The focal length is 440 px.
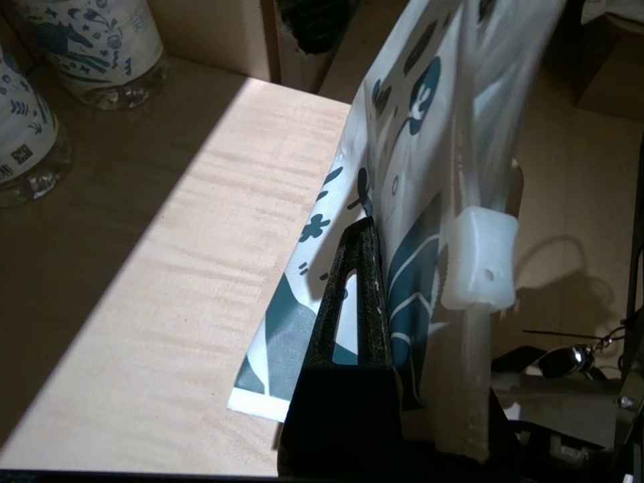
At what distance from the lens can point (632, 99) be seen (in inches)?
52.03

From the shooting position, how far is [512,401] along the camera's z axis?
0.691 m

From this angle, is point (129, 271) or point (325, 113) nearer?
point (129, 271)

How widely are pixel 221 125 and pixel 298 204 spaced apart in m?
0.084

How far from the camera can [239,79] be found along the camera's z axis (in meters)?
0.320

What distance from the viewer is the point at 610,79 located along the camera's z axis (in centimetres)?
128.8

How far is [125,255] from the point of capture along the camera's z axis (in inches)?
9.85

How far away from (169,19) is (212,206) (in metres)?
0.141

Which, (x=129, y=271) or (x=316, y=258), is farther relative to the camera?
(x=129, y=271)

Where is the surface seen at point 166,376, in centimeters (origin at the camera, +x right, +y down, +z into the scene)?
(-7.7, 6.7, 21.7)

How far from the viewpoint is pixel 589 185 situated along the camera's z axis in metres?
1.244

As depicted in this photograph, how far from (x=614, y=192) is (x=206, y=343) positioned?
1.374m

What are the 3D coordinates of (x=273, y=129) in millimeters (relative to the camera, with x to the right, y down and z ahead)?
(-32, -75, 296)

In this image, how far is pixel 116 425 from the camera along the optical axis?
20.6 centimetres

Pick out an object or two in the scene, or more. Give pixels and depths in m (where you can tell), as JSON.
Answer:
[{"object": "printed bag", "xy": [417, 100]}, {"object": "pale wooden shelf", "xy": [177, 269], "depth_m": 0.246}]

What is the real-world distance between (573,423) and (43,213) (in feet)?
2.520

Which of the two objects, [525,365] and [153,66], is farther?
[525,365]

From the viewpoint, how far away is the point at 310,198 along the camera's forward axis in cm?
27.0
